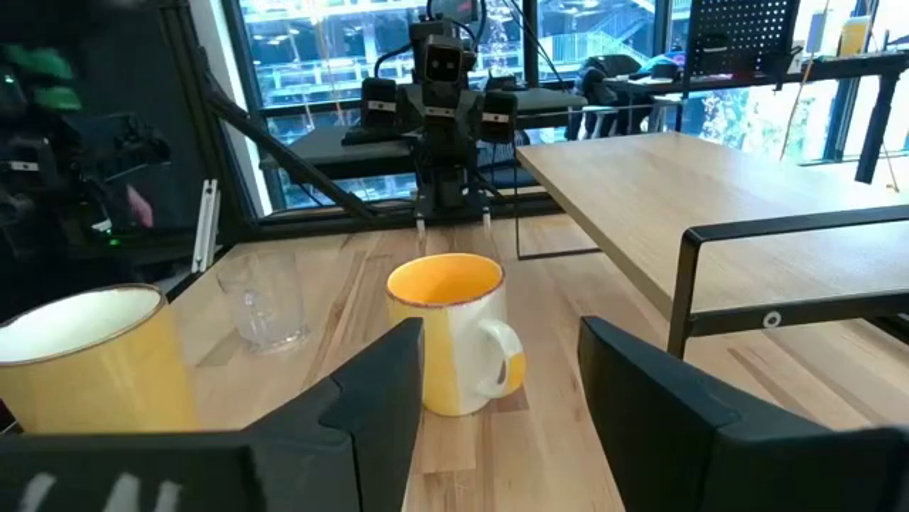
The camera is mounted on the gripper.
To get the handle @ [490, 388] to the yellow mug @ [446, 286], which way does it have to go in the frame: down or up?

up

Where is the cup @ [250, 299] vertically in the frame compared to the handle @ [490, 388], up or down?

up

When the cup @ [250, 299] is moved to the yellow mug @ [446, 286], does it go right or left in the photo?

right

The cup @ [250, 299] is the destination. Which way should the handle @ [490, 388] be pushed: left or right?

left

